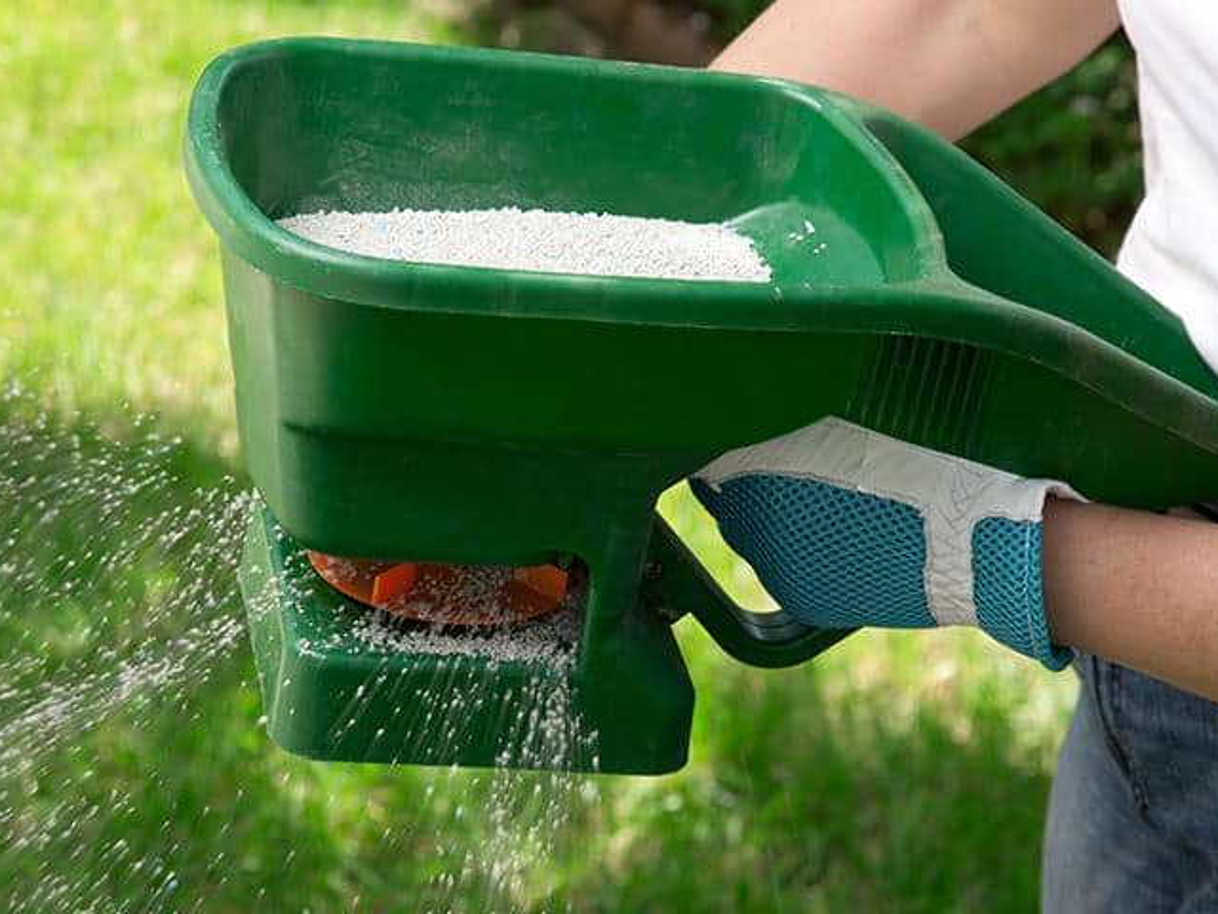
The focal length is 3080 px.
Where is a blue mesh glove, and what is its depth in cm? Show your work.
Location: (887, 534)
Edge pixels: (693, 480), (1040, 579)
Size in the image = sqrt((1040 - 693)^2 + (579 - 480)^2) = 361 px
Physical size ≈ 16.0 cm
Depth = focal length * physical size / size in the image = 3080 * 16.0 / 361 = 136.5 cm
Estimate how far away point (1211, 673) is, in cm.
139.4
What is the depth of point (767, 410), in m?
1.27
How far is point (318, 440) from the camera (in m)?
1.27
